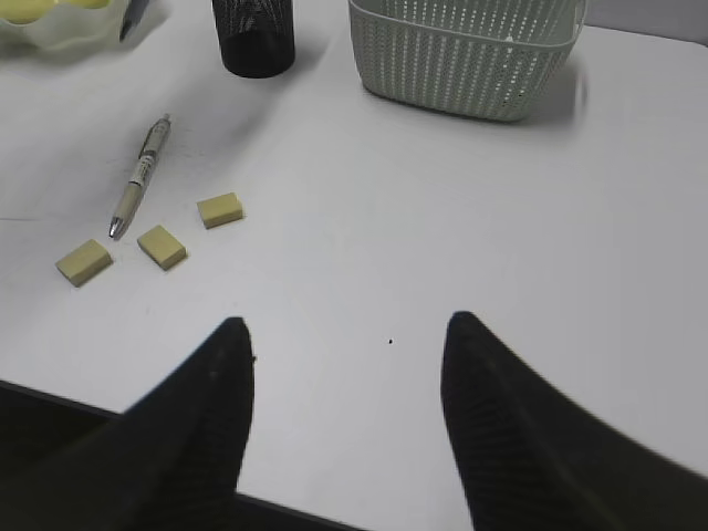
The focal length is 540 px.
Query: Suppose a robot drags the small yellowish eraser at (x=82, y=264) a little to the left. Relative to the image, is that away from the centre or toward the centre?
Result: Away from the centre.
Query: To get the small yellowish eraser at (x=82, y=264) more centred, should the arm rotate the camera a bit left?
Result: Yes.
